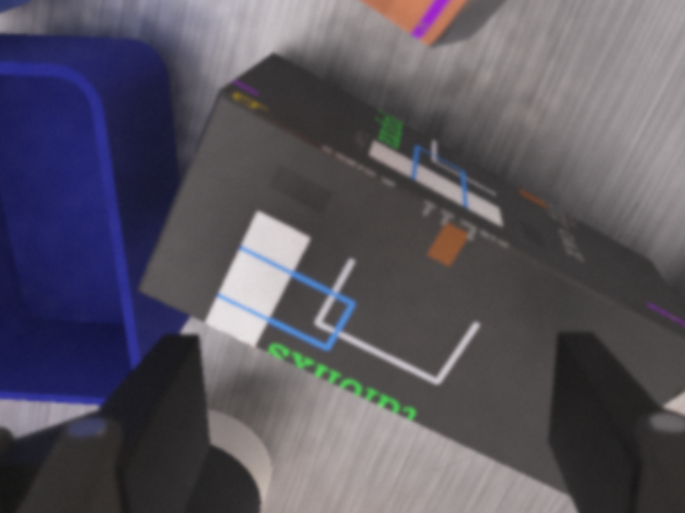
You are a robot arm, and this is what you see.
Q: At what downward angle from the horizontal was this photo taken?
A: around 66°
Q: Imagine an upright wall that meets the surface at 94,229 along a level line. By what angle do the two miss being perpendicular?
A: around 0°
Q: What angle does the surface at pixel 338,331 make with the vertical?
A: around 90°
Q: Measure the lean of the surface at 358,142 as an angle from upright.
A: around 0°
